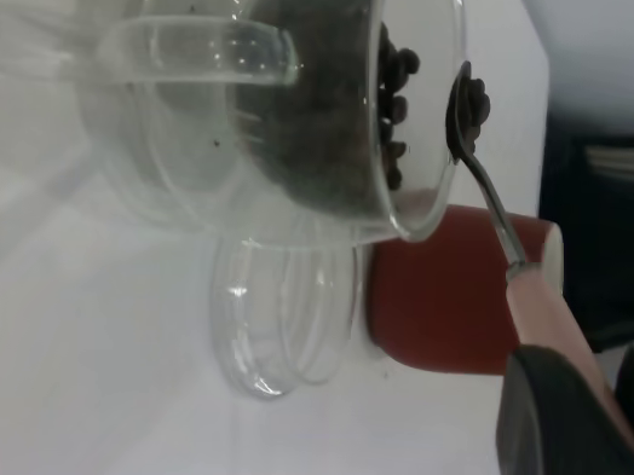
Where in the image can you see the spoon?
[494,202]

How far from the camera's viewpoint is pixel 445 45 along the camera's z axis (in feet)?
0.772

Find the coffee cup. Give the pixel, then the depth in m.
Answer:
(208, 91), 0.203 m

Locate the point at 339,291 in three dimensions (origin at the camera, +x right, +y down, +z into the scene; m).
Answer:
(0.011, 0.027, 0.373)

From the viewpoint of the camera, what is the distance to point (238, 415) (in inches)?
11.68

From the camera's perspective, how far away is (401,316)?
0.375m

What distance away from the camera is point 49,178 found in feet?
0.644

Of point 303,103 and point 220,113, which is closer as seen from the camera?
point 303,103

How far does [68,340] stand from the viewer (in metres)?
0.208

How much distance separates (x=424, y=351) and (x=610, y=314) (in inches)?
37.38

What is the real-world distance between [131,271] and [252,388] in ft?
0.315

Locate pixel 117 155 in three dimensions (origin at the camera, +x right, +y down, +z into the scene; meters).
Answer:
(-0.059, -0.024, 0.218)

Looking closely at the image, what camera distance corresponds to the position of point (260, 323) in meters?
0.304

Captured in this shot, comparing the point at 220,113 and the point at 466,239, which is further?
the point at 466,239

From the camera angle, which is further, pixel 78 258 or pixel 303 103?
pixel 78 258

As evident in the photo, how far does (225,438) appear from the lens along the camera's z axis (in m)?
0.290

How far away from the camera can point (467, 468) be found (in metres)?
0.664

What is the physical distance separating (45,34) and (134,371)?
106 mm

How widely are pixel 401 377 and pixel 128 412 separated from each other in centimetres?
26.1
